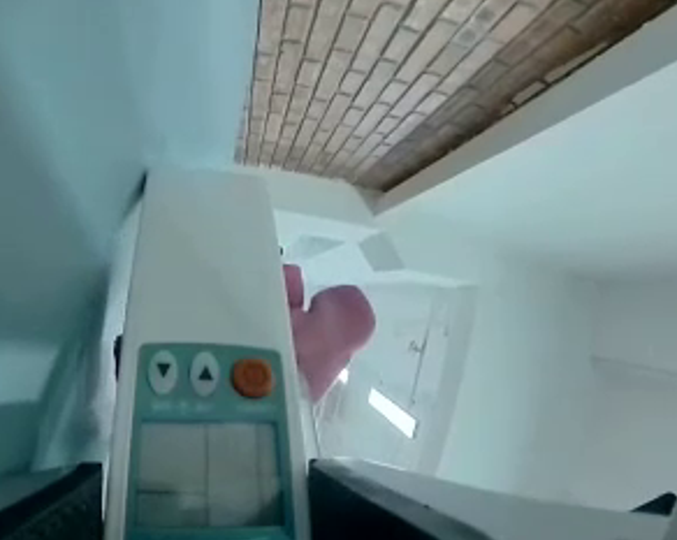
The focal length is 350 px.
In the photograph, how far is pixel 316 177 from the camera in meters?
1.64

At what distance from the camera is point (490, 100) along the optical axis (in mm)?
920

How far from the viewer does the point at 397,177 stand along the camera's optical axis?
1.55 meters

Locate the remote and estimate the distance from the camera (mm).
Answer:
(202,406), 84 mm

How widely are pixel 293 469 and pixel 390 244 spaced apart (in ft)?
5.63

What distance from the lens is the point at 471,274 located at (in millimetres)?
1914

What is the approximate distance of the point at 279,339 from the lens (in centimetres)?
10.2

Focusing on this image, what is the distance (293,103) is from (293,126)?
0.15m

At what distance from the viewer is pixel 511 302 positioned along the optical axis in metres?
2.02

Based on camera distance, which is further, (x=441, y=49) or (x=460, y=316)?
(x=460, y=316)

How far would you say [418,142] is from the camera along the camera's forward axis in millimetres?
1217

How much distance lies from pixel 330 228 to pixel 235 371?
5.712 ft

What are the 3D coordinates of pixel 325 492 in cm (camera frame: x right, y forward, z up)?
(0.0, 8.0, -5.5)

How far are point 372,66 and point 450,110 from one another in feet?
0.92

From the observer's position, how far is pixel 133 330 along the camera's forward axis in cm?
8.5

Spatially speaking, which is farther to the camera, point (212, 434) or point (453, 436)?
point (453, 436)

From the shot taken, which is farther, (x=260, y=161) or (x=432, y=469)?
(x=432, y=469)

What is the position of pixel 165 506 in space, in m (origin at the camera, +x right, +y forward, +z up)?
(-0.038, 0.067, -0.059)
